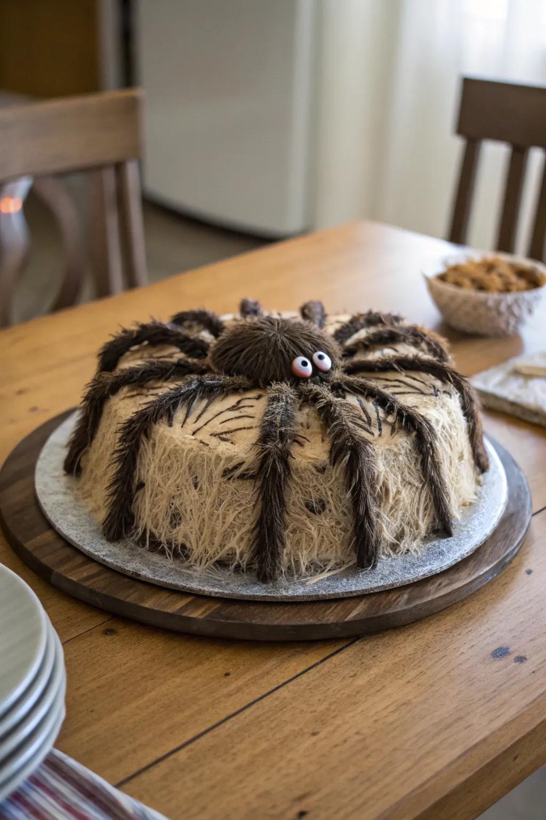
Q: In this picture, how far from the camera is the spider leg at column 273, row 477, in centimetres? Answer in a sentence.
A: That's 91.6 cm.
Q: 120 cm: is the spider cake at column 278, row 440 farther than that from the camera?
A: no
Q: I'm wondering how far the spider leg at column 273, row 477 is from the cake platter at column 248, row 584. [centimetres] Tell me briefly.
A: Around 7.6 cm, point to point.
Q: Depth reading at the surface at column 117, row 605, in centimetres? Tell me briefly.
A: Close to 92.6 cm.
